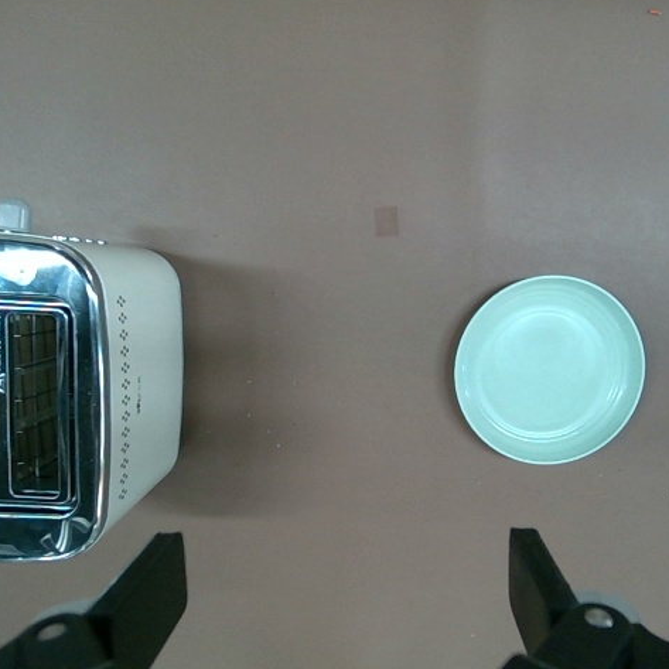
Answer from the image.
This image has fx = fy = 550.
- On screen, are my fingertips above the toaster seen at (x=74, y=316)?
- no
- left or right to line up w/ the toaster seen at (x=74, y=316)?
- left
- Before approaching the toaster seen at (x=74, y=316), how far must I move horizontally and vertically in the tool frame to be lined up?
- left by 214 mm / up by 56 mm
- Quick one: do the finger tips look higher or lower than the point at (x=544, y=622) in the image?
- higher
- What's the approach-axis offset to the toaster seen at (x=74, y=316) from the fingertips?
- approximately 233 mm
